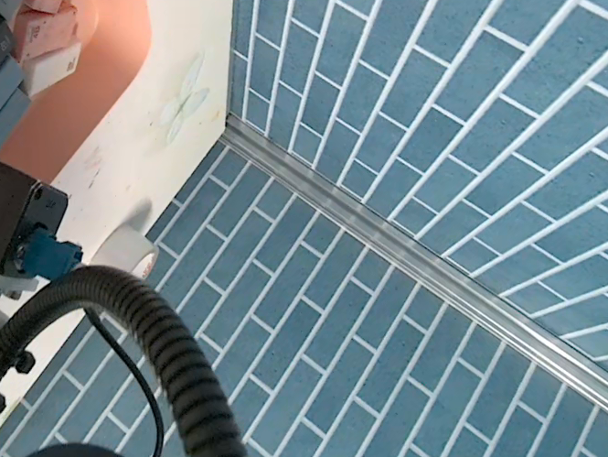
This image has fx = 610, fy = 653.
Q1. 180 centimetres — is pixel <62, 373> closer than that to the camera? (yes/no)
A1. Yes.

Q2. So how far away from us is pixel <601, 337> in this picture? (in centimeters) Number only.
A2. 86.4

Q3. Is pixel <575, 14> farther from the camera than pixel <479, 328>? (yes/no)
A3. No.

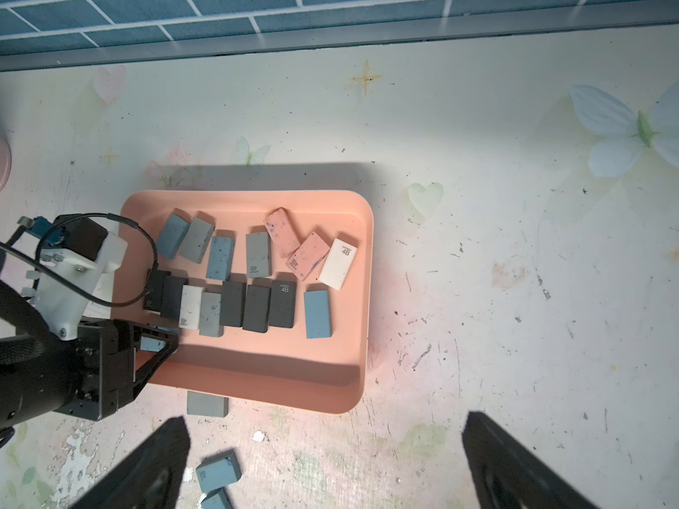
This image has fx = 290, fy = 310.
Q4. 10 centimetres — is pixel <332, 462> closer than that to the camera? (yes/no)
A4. No.

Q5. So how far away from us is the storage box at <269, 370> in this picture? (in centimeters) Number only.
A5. 30.0

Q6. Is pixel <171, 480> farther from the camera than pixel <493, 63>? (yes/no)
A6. No.

